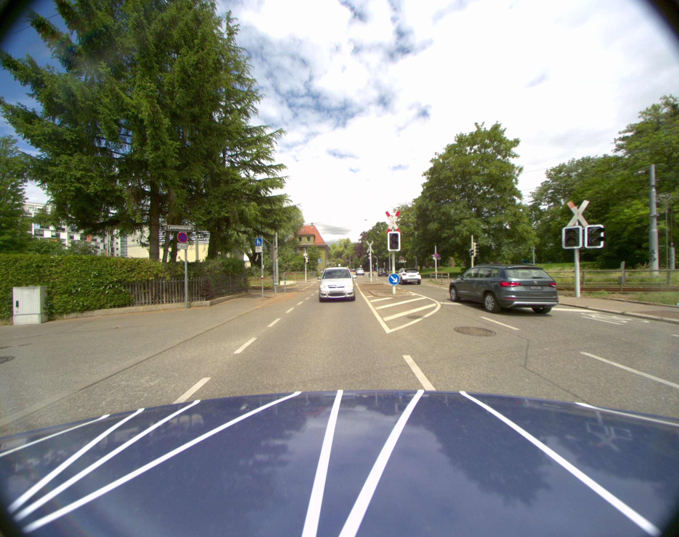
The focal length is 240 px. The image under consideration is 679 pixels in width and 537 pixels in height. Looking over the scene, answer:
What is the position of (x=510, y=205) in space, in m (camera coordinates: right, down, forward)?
(18.19, -7.02, 25.61)

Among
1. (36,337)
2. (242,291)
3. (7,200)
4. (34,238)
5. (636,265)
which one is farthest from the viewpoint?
(34,238)

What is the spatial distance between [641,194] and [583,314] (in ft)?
92.6

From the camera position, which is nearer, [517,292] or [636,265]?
[517,292]

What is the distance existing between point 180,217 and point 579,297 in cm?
1863

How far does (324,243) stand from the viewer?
5620cm

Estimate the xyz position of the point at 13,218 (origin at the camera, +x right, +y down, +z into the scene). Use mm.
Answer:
(-39286, -6292, 28588)

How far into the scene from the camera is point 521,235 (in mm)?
25731

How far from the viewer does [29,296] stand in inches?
292

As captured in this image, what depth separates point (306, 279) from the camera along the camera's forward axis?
33357 mm

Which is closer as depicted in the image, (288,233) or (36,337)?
(36,337)

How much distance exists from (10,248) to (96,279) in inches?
1504

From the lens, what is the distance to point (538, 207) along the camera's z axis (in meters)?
57.4

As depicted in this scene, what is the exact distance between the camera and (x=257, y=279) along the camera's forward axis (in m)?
34.7

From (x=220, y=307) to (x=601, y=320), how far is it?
13.2 m

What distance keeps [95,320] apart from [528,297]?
45.3 ft

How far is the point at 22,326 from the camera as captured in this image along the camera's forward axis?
7.37 m

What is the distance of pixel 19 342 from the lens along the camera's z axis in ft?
20.6

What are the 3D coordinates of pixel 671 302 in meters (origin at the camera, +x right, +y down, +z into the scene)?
(11.58, 1.08, 8.35)

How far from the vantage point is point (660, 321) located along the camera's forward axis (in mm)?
6614

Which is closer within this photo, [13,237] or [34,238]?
[13,237]

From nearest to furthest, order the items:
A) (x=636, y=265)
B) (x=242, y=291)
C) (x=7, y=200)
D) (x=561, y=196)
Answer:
(x=242, y=291) < (x=636, y=265) < (x=7, y=200) < (x=561, y=196)

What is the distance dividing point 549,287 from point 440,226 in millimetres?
25554
